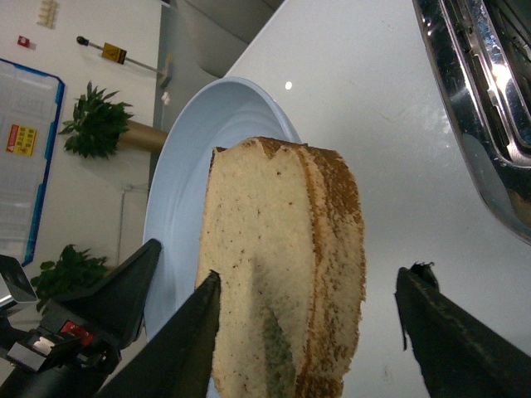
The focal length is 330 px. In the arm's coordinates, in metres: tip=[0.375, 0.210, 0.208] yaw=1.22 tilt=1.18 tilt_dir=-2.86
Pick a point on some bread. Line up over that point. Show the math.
Bread: pixel (282, 241)
Going straight down, the gripper lands at: (292, 276)
Offset right in the picture ≈ 0.000 m
Offset up in the picture ≈ 0.009 m
Picture right, in the arm's axes = (cos(yaw), sin(yaw)) = (cos(1.22), sin(1.22)) = (0.344, 0.939)
Picture up, in the arm's axes = (-sin(yaw), cos(yaw)) = (-0.939, 0.344)
Move = offset right × picture right + offset up × picture up = 0.000 × (0.344, 0.939) + 0.009 × (-0.939, 0.344) = (-0.008, 0.003) m
Target = tip + move = (0.375, 0.210) + (-0.008, 0.003) = (0.367, 0.213) m
Length of the move = √((-0.008)² + 0.003²) = 0.009 m
Lined up before moving (within 0.02 m)? 0.009 < 0.02, so yes
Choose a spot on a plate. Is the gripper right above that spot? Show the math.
Plate: pixel (179, 191)
Going straight down, the gripper lands at: (292, 276)
Offset right in the picture ≈ -0.169 m
Offset up in the picture ≈ 0.080 m
Picture right, in the arm's axes = (cos(yaw), sin(yaw)) = (cos(1.22), sin(1.22)) = (0.344, 0.939)
Picture up, in the arm's axes = (-sin(yaw), cos(yaw)) = (-0.939, 0.344)
Move = offset right × picture right + offset up × picture up = -0.169 × (0.344, 0.939) + 0.080 × (-0.939, 0.344) = (-0.133, -0.131) m
Target = tip + move = (0.375, 0.210) + (-0.133, -0.131) = (0.242, 0.079) m
Length of the move = √((-0.133)² + (-0.131)²) = 0.187 m
Lined up (within 0.02 m)? 0.187 ≥ 0.02, so no
